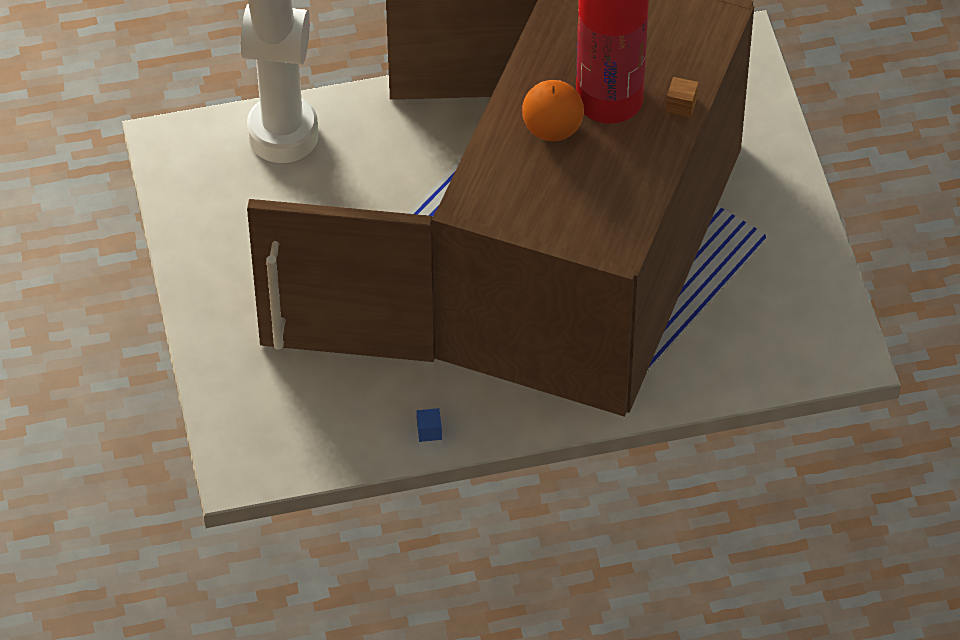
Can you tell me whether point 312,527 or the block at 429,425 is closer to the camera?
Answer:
the block at 429,425
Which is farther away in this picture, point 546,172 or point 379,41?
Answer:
point 379,41
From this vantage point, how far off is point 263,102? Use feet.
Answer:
13.5 feet
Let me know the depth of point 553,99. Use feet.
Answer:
12.5 feet
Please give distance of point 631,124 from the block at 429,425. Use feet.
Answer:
1.3 feet
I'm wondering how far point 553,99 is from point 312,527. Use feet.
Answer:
4.0 feet
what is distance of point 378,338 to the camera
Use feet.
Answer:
13.0 feet
